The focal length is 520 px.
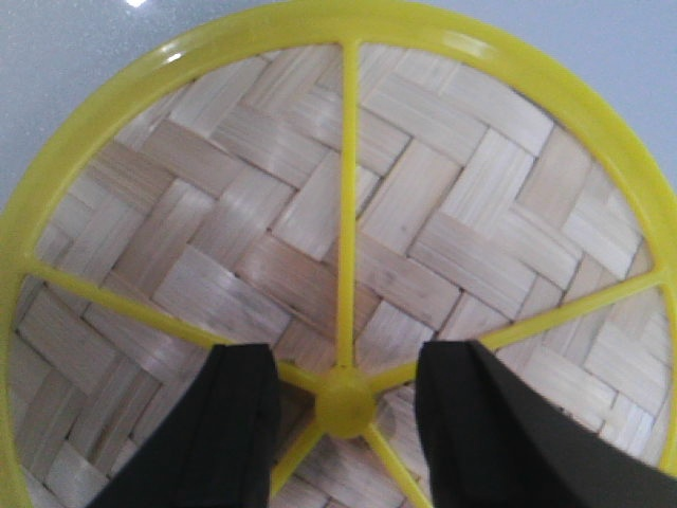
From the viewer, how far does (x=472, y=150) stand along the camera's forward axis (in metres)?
0.14

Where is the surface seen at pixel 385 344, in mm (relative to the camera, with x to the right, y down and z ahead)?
(13, 26, 132)

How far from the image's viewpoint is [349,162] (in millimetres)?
140

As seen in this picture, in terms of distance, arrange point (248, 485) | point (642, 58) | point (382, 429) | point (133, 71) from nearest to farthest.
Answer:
point (248, 485), point (382, 429), point (133, 71), point (642, 58)

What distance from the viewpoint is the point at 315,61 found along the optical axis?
14.9cm

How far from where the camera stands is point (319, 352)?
130 mm

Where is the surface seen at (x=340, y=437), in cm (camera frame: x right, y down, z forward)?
(0.1, 4.9, 13.1)

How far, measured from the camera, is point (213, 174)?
5.59 inches

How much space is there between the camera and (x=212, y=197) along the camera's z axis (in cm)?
14.1

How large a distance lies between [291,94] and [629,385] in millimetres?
125

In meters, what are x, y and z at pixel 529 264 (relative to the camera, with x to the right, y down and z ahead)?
(0.053, 0.006, 0.142)

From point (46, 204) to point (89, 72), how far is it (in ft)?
0.16

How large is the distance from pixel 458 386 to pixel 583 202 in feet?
0.26

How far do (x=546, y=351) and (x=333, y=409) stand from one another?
60 millimetres

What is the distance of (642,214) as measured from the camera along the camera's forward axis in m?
0.15

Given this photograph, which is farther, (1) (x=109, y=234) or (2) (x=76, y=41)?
(2) (x=76, y=41)

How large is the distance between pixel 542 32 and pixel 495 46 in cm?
3.3

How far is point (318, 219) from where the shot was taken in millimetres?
137

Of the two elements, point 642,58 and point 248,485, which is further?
point 642,58

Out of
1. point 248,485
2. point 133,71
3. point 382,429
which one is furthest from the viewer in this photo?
point 133,71

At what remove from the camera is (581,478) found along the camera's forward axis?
66 millimetres

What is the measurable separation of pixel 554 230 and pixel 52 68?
0.16m

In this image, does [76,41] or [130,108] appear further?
[76,41]
